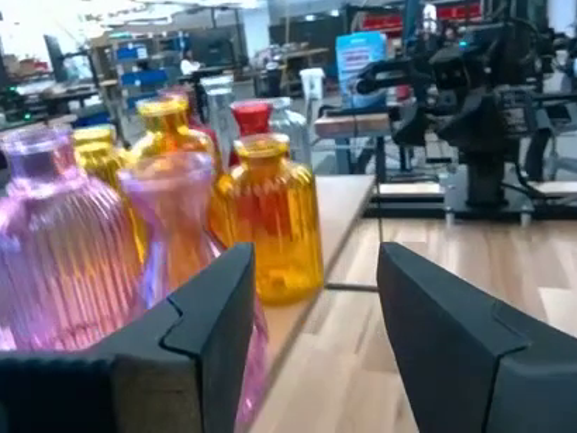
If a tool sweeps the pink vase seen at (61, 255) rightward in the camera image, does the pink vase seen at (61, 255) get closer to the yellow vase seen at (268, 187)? yes
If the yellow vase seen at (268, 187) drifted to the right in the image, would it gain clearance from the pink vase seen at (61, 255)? yes
